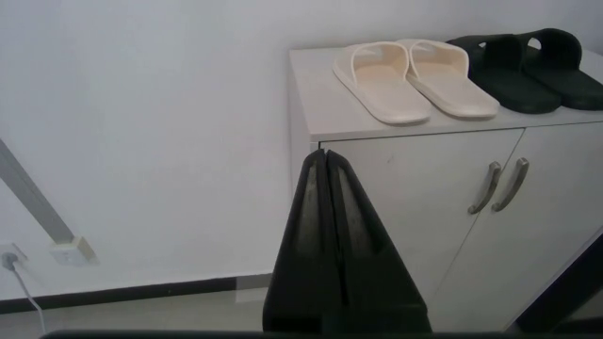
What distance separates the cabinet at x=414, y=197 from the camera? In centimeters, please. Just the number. 38.3
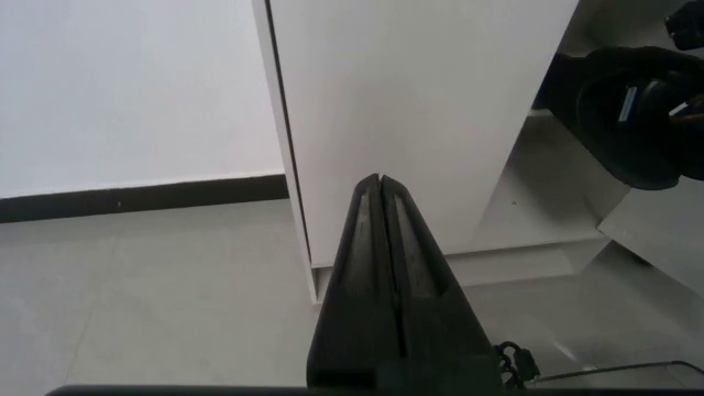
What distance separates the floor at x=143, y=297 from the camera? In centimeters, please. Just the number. 60.4
